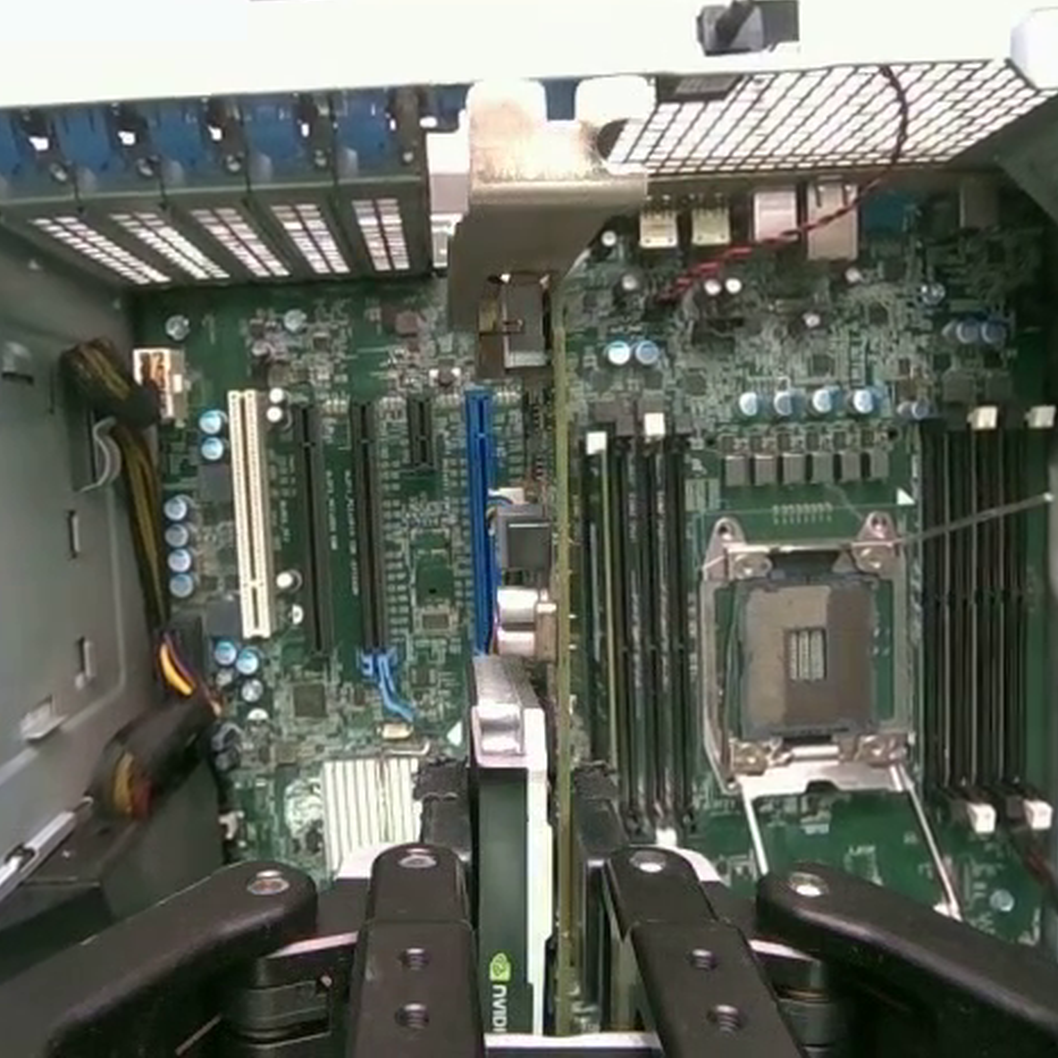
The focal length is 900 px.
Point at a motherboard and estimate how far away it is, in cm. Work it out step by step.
Location: (807, 432)
Edges: (169, 567), (1043, 567)
Size in the image = 1043 - 169 = 874 px
Actual size ≈ 31.8 cm
Depth = focal length · actual size / size in the image = 900 · 31.8 / 874 = 32.7 cm
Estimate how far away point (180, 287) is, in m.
0.314
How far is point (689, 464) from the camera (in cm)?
32.3
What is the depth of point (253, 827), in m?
0.329
